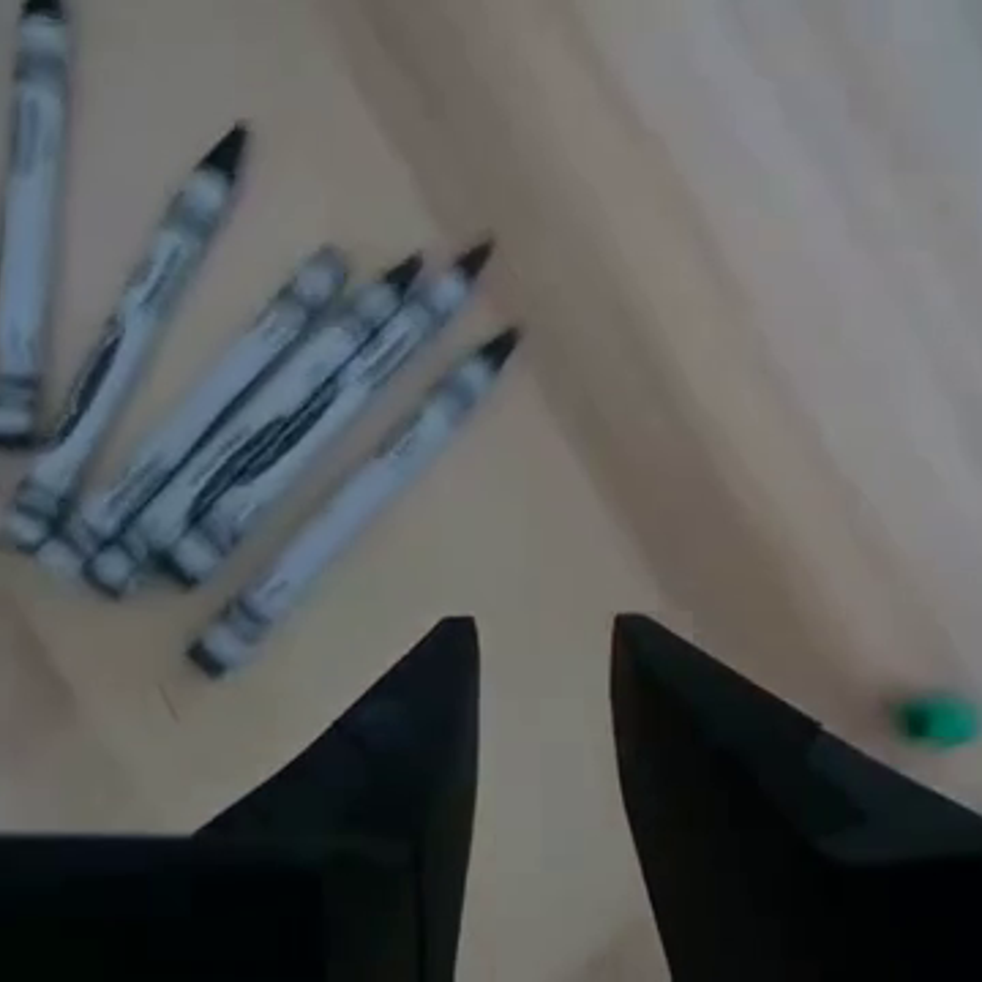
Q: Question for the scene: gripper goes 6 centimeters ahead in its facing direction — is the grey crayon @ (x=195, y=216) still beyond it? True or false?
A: true
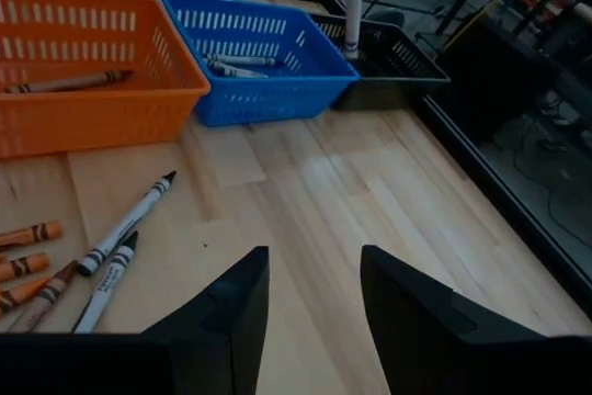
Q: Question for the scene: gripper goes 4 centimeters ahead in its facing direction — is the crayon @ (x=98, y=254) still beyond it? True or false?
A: true
